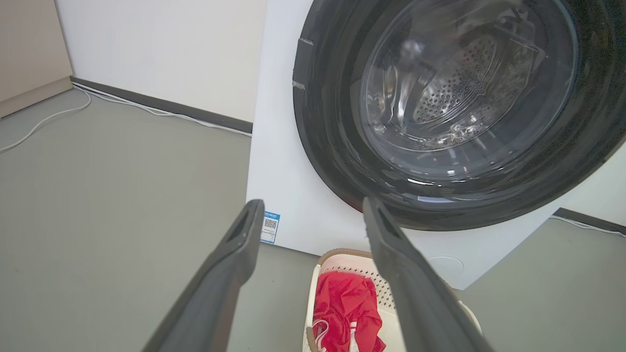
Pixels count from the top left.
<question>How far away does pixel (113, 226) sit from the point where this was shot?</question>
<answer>59.1 centimeters</answer>
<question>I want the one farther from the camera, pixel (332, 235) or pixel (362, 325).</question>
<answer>pixel (332, 235)</answer>
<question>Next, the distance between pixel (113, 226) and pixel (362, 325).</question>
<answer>59.9 centimeters</answer>
